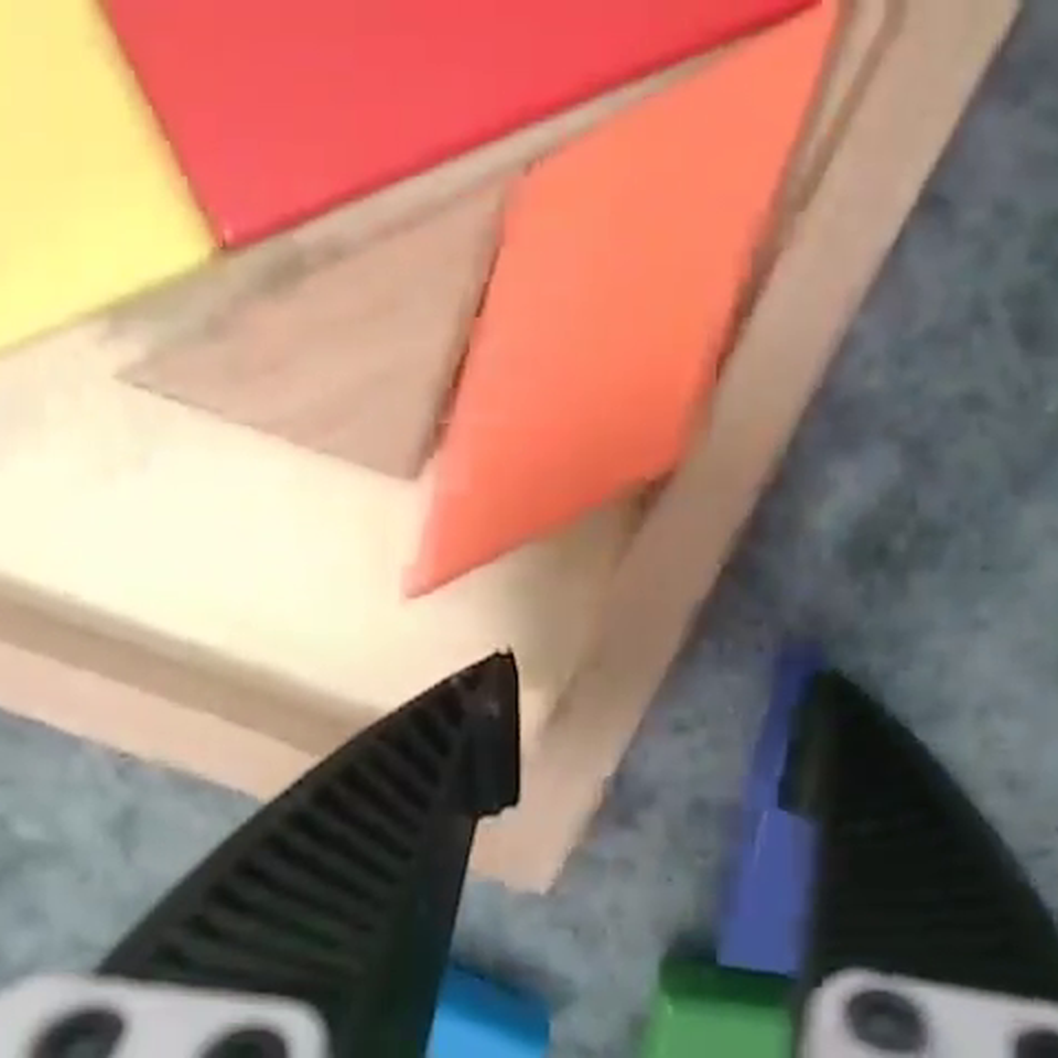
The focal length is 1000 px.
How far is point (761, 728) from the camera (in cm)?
13.1
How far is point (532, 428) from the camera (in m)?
0.110
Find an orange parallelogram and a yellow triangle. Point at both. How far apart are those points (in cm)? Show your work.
Orange parallelogram: pixel (620, 329), depth ≈ 10.5 cm
Yellow triangle: pixel (1, 199), depth ≈ 9.9 cm
Difference in the image plane ≈ 6.2 cm
Depth difference = 10.5 - 9.9 = 0.6 cm
Distance = sqrt(difference in the image plane^2 + depth difference^2) = sqrt(6.2^2 + 0.6^2) = 6.2 cm
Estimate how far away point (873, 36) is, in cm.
9.9
